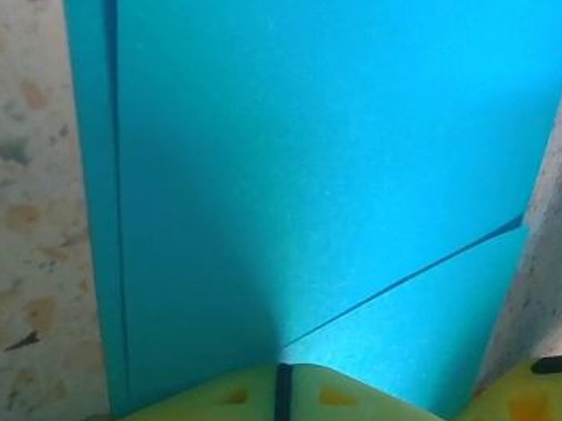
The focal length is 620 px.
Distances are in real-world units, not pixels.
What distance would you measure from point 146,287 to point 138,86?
0.077 feet

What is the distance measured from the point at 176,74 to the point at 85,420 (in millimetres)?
41

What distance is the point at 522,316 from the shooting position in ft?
0.55

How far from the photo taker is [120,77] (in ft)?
0.19

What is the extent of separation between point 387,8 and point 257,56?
22 mm

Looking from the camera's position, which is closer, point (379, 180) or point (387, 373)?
point (379, 180)

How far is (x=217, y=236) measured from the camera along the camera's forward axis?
0.08 meters

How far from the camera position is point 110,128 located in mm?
60

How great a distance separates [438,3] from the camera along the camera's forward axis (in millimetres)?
87

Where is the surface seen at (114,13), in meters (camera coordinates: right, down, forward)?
(-0.015, -0.018, 0.055)

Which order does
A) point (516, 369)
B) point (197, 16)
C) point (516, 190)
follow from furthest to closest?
point (516, 369)
point (516, 190)
point (197, 16)

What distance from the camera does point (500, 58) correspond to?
0.11 meters

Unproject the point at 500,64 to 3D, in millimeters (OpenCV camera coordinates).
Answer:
(38, -25, 106)

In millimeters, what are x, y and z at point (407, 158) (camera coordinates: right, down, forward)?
(20, -8, 98)

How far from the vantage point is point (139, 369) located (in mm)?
75

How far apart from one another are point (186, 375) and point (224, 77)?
0.04 meters

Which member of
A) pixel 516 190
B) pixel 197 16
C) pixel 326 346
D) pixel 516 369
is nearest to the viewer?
pixel 197 16

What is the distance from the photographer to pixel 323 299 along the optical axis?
97mm

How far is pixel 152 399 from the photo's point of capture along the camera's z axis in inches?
3.12

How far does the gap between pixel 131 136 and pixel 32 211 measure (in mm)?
12

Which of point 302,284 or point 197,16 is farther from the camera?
point 302,284

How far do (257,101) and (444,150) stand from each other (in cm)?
4.5

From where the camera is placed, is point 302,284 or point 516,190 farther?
point 516,190
